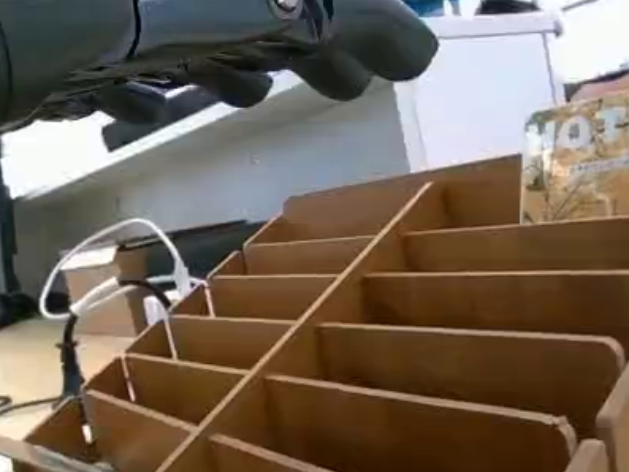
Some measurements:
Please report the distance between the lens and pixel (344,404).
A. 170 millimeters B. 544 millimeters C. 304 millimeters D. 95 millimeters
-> A. 170 millimeters
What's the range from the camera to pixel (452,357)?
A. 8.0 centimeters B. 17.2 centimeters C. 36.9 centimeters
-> B. 17.2 centimeters
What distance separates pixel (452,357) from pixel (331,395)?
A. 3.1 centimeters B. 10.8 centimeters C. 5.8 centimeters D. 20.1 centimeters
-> A. 3.1 centimeters
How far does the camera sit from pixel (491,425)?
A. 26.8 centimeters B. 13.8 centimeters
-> B. 13.8 centimeters
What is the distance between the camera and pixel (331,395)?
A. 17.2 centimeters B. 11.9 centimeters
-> A. 17.2 centimeters
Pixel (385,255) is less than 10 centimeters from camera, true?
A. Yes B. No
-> B. No
